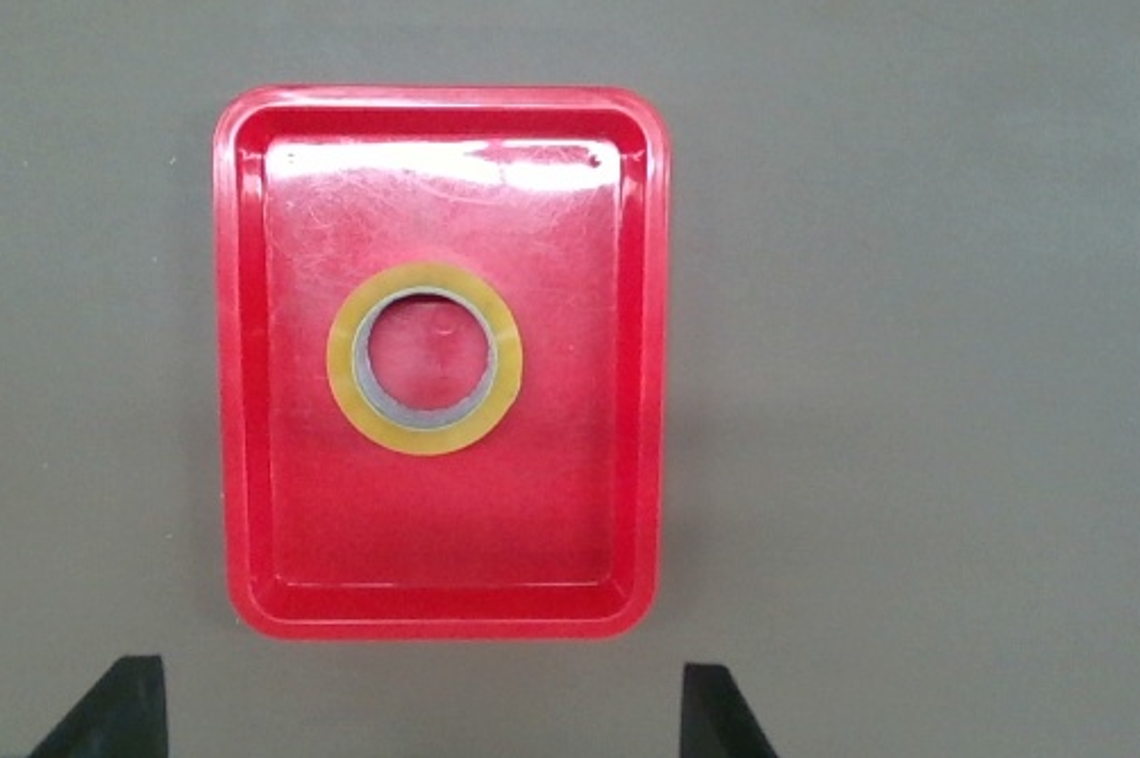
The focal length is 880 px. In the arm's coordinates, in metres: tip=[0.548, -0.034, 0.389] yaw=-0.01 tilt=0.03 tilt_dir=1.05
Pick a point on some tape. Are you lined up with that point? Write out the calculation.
Tape: pixel (389, 423)
Where the gripper would land: (457, 409)
Offset right in the image ≈ -0.039 m
Offset up in the image ≈ -0.004 m
Image right, in the arm's axes = (cos(yaw), sin(yaw)) = (cos(-0.01), sin(-0.01)) = (1.000, -0.010)
Image up, in the arm's axes = (-sin(yaw), cos(yaw)) = (0.010, 1.000)
Move = offset right · image right + offset up · image up = -0.039 · (1.000, -0.010) + (-0.004) · (0.010, 1.000) = (-0.039, -0.004) m
New position = tip + move = (0.548, -0.034) + (-0.039, -0.004) = (0.509, -0.038) m
Distance to move = √((-0.039)² + (-0.004)²) = 0.039 m
Lined up (within 0.02 m)? 0.039 ≥ 0.02, so no
